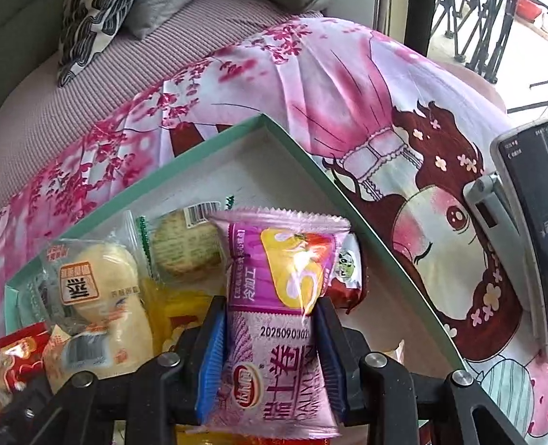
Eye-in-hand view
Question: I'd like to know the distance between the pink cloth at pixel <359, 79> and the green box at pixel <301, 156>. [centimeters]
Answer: ~12.8 centimeters

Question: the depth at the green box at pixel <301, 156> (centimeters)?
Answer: ~19.5 centimeters

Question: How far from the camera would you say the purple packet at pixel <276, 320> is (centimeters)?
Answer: ~9.9 centimeters

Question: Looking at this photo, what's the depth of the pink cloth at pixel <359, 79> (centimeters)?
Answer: ~25.4 centimeters

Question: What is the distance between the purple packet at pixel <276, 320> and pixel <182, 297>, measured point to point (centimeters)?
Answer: ~7.3 centimeters

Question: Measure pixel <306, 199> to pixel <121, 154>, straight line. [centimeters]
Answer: ~19.3 centimeters

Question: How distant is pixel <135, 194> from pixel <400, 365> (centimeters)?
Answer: ~20.6 centimeters

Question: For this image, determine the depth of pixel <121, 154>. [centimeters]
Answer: ~26.1 centimeters

